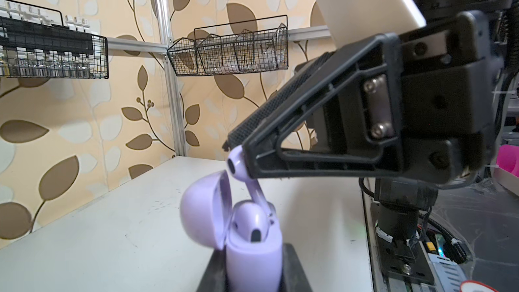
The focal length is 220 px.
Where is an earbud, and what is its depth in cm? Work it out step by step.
Location: (249, 222)
Opposite edges: (233, 216), (269, 227)
Span in pixels = sqrt((269 - 233)^2 + (227 - 216)^2) = 38 px
Real span ≈ 1.5 cm
Depth = focal length * real span / span in pixels = 220 * 1.5 / 38 = 8.7 cm
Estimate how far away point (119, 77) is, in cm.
70.7
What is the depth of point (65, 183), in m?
0.581
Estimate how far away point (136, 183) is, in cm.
70.1
